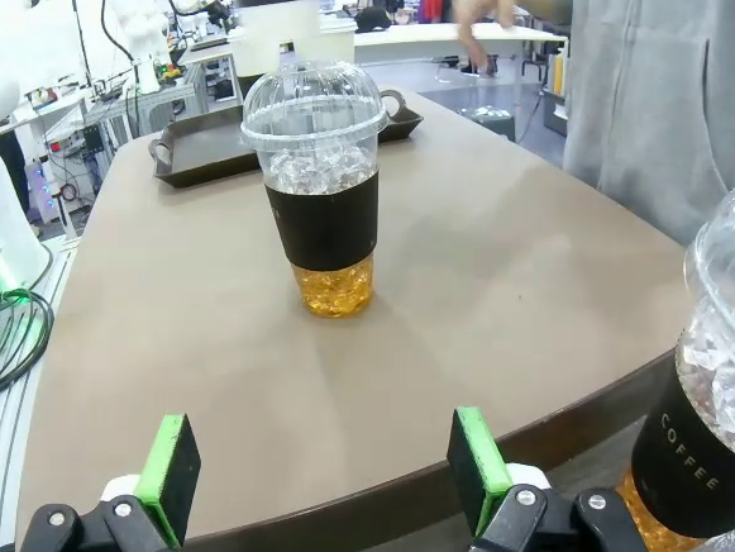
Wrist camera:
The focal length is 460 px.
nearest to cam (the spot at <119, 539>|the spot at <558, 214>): the spot at <119, 539>
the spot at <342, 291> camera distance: 32.5 centimetres
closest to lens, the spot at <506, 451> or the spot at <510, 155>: the spot at <506, 451>
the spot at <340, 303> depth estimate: 33.2 centimetres
